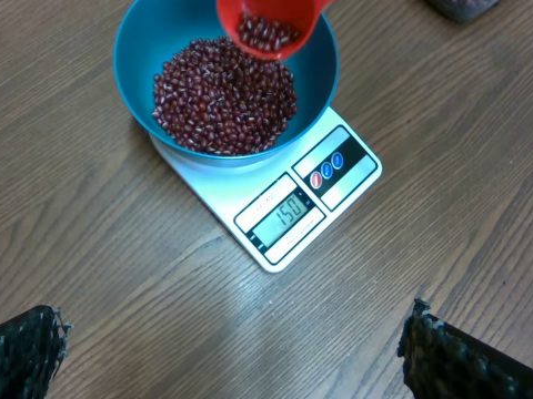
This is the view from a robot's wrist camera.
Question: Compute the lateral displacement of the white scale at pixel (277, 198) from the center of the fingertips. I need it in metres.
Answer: Right: 0.037m.

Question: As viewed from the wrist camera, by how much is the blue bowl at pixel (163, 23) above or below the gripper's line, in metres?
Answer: Up: 0.073m.

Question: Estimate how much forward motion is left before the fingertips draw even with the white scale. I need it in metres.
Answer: 0.222m.

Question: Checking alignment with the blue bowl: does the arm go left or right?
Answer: Left.

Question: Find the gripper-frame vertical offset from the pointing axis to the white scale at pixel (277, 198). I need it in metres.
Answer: Down: 0.069m.

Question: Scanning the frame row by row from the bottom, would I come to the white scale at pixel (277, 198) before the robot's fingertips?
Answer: No.

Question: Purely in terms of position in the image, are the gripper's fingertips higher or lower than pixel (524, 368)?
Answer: Higher.

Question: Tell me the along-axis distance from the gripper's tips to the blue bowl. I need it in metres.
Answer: 0.268m.

